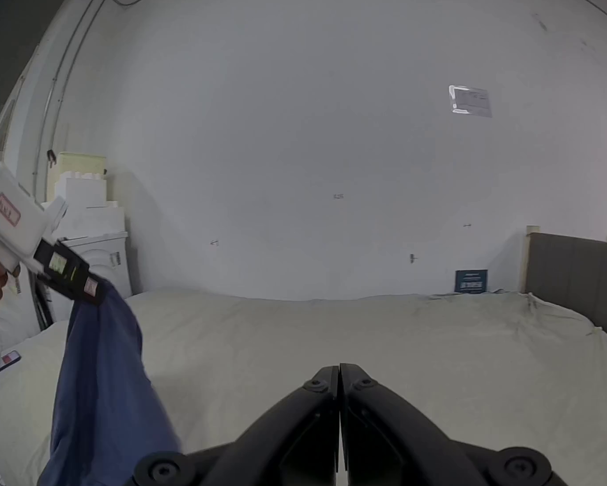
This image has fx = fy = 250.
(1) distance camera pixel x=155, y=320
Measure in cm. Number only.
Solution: 83.7
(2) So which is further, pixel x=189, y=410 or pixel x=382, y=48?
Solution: pixel x=382, y=48
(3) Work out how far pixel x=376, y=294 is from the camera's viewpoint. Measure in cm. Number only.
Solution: 110.5
